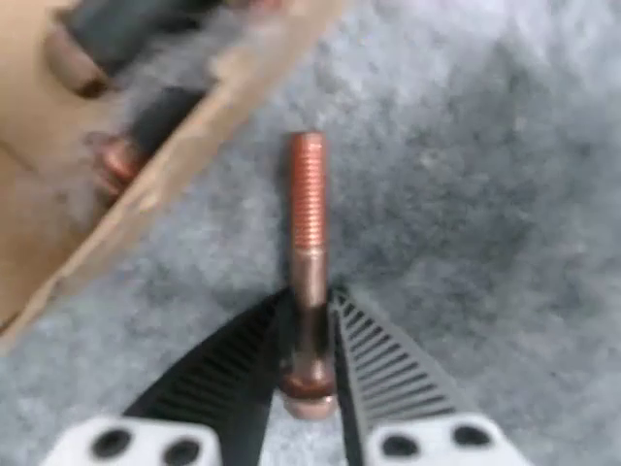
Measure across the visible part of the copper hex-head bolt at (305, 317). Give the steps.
Actual span: about 7.4 cm
Edge pixels: (298, 133), (309, 419)
Span in pixels = sqrt((309 - 298)^2 + (419 - 133)^2) = 286 px
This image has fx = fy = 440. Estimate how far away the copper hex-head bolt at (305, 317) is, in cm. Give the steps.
Depth = focal length * actual span / span in pixels = 440 * 7.4 / 286 = 11.4 cm
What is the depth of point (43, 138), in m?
0.115
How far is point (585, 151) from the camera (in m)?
0.105
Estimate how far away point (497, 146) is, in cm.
10.6
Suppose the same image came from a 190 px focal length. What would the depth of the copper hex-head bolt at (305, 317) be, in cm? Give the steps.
Depth = focal length * actual span / span in pixels = 190 * 7.4 / 286 = 4.9 cm
